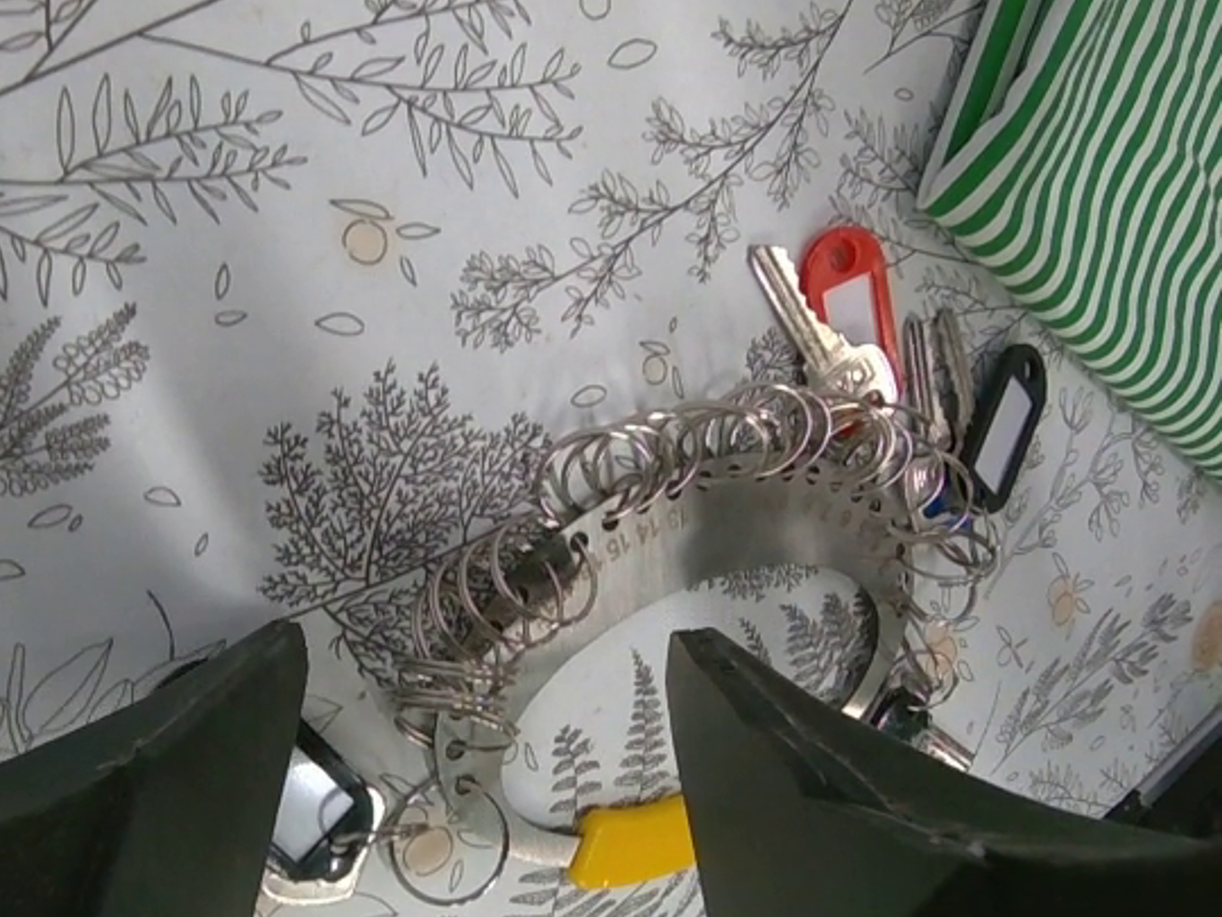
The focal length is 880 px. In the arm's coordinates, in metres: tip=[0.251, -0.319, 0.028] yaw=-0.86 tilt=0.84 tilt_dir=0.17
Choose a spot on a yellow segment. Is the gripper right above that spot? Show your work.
Yellow segment: at (641, 843)
Going straight down, the gripper lands at: (436, 623)
Offset right in the image ≈ 0.048 m
Offset up in the image ≈ -0.056 m
Image right, in the arm's axes = (cos(yaw), sin(yaw)) = (cos(-0.86), sin(-0.86)) = (0.652, -0.758)
Image up, in the arm's axes = (-sin(yaw), cos(yaw)) = (0.758, 0.652)
Move = offset right × image right + offset up × image up = 0.048 × (0.652, -0.758) + (-0.056) × (0.758, 0.652) = (-0.011, -0.073) m
New position = tip + move = (0.251, -0.319) + (-0.011, -0.073) = (0.240, -0.392) m
Distance to move = √((-0.011)² + (-0.073)²) = 0.074 m
Lined up (within 0.02 m)? 0.074 ≥ 0.02, so no
